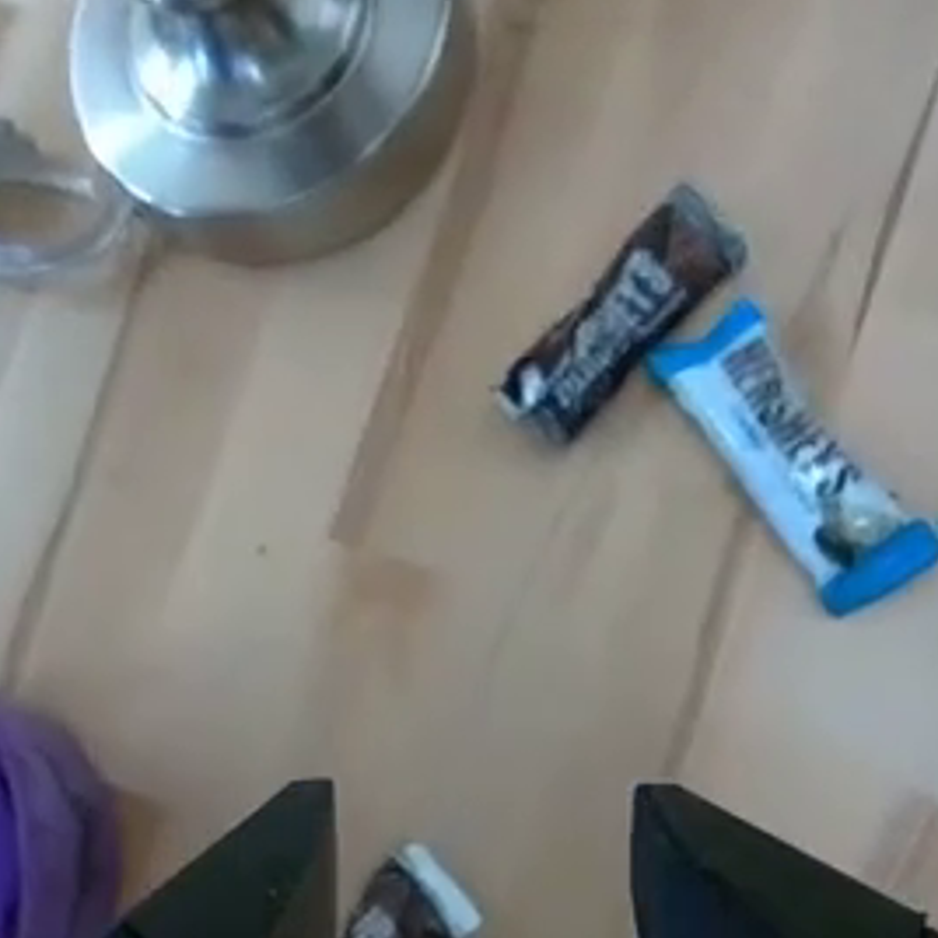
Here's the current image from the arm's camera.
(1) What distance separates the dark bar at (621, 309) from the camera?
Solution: 32.5 cm.
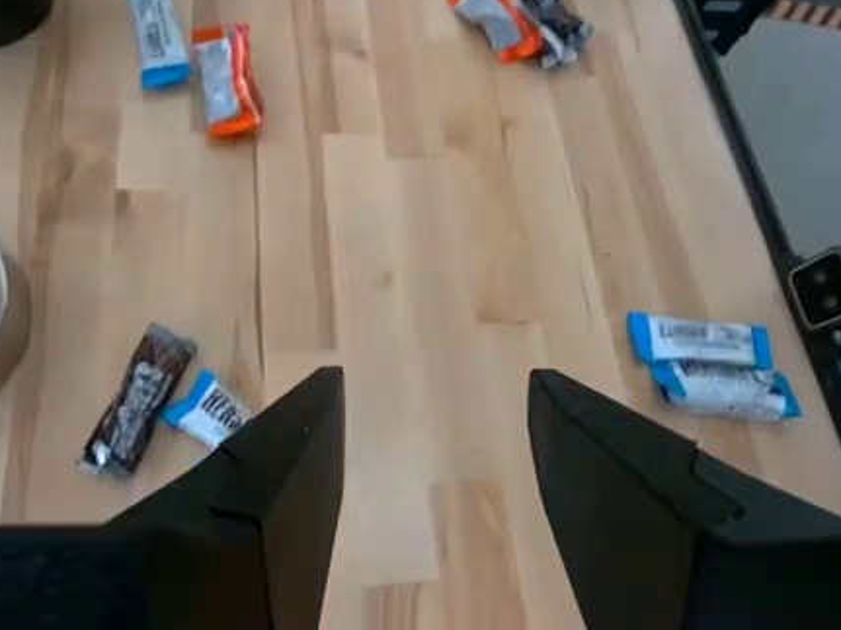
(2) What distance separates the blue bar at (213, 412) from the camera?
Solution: 33.3 cm.
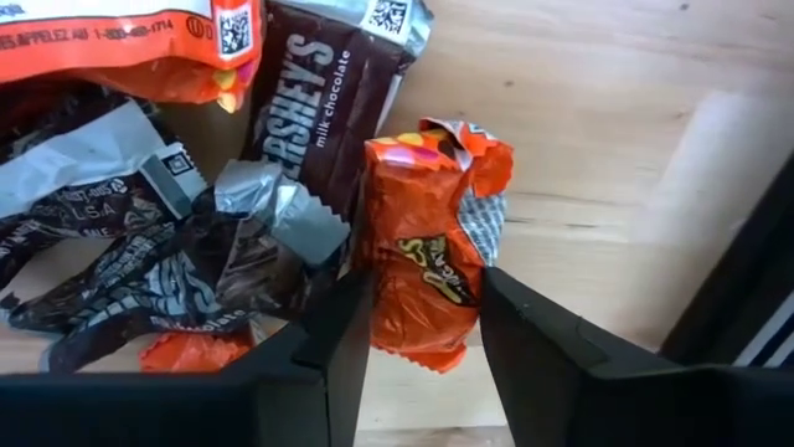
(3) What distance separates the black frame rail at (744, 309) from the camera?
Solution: 12.9 cm.
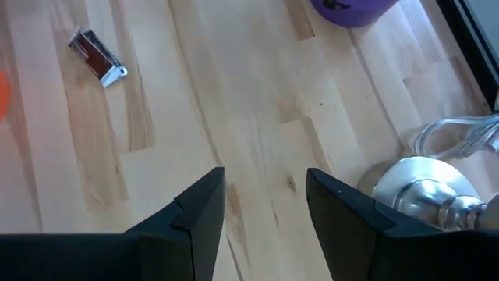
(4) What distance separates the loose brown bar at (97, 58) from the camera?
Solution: 28.4 cm.
